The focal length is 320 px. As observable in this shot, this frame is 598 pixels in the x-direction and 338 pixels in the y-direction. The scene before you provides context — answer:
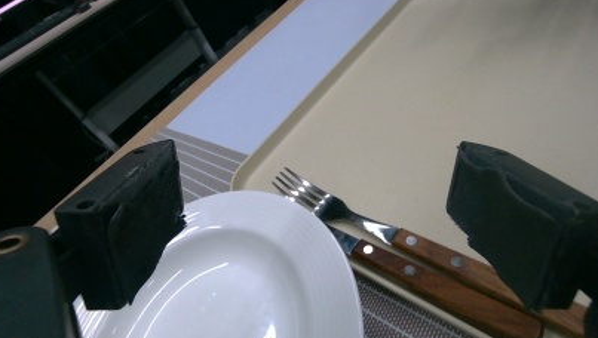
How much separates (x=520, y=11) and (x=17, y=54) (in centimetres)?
135.1

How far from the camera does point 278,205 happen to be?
8.84 inches

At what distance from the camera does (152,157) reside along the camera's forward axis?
0.085m

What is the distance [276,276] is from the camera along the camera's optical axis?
208 millimetres

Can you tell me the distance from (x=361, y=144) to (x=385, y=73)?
10.6 cm

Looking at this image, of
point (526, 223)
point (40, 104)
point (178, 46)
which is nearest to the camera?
point (526, 223)

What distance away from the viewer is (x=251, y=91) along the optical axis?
43.0 cm

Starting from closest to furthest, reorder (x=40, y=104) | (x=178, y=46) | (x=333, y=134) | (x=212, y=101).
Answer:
(x=333, y=134) < (x=212, y=101) < (x=40, y=104) < (x=178, y=46)

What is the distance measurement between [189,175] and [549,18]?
38.8 cm

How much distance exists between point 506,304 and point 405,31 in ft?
1.054

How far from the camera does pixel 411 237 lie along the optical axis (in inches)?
7.66

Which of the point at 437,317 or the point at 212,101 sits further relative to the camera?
the point at 212,101

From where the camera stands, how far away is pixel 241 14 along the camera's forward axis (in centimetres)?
200.0

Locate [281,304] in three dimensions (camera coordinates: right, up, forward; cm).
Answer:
(-1.1, -8.4, 19.8)

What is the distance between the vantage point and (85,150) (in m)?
1.530

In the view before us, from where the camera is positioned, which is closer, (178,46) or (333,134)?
(333,134)

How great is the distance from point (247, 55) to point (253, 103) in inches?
5.98

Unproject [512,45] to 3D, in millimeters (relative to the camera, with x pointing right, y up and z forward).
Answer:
(197, 115, 299)

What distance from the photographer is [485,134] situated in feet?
0.790

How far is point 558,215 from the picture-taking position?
6.3 centimetres

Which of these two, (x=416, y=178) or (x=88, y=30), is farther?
(x=88, y=30)

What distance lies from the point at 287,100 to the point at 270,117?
0.033 meters

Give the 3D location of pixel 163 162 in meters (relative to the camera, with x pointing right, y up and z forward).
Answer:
(-0.038, 0.002, 0.089)
